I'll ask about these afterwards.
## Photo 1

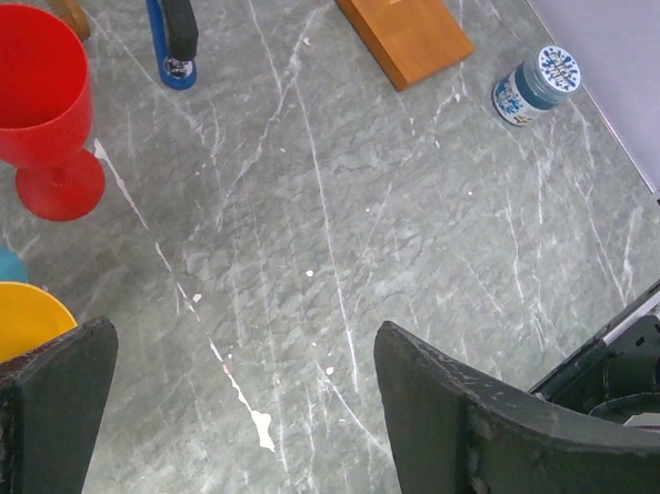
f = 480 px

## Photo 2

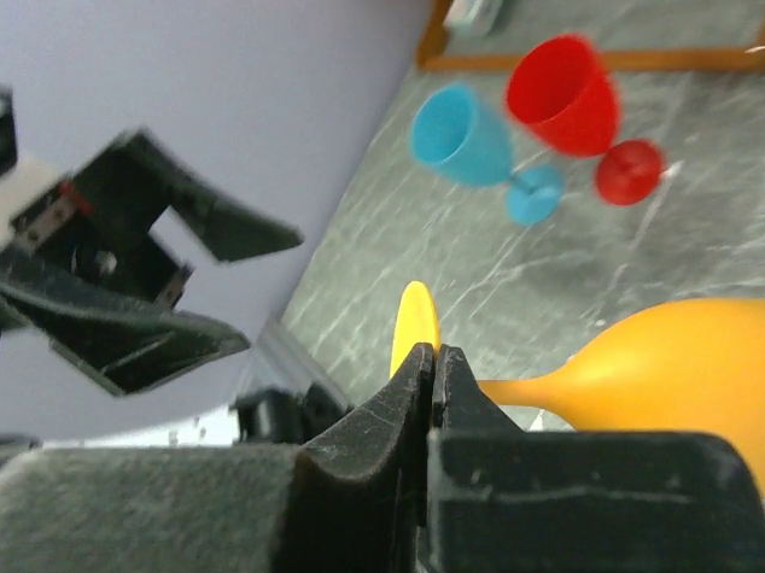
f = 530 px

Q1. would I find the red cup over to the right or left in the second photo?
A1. right

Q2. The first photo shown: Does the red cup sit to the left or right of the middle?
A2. left

